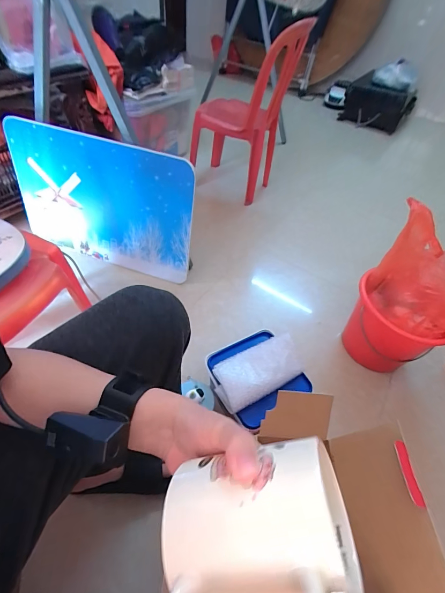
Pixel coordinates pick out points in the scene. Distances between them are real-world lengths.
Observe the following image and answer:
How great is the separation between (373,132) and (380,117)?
12.1cm

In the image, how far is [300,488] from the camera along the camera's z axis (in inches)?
6.82

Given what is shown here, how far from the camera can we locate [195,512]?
18.2 centimetres

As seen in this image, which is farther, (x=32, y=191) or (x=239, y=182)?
(x=239, y=182)

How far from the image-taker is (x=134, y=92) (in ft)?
3.41

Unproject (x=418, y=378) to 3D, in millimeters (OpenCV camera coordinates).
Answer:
(548, 230, 838)

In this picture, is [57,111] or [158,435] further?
[57,111]

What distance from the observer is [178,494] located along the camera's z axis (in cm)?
19.1

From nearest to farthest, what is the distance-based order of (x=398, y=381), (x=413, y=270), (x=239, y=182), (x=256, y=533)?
(x=256, y=533), (x=413, y=270), (x=398, y=381), (x=239, y=182)

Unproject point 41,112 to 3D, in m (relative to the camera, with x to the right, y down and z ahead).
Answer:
(-0.500, -0.509, 0.828)

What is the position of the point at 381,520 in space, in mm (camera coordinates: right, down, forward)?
(202, 285, 380)

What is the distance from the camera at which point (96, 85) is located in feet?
2.91

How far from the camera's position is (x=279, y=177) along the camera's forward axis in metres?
1.52

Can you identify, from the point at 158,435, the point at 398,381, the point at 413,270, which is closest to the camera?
the point at 158,435

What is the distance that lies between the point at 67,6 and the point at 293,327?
34.80 inches

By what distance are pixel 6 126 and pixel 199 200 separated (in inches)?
24.83

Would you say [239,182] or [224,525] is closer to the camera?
[224,525]

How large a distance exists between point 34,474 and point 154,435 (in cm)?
17.3

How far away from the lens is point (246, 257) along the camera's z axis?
1.10 meters

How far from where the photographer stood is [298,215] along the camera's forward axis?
129.6 cm

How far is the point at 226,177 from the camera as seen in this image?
4.833ft

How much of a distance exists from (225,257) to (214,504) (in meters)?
0.96

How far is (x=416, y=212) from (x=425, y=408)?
0.53 m
